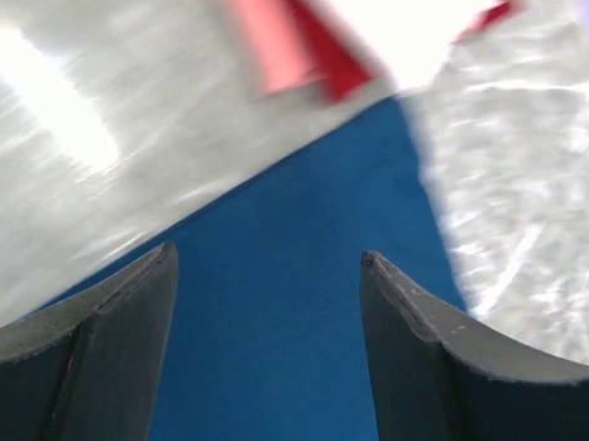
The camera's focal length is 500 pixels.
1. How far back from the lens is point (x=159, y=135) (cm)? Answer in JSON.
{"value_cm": 28}
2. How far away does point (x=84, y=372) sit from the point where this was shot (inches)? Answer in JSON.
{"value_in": 3}
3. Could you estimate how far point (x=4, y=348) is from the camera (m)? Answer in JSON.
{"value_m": 0.07}
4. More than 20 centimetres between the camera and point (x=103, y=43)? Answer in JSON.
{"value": true}
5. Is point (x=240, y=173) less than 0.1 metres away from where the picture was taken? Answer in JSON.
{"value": false}
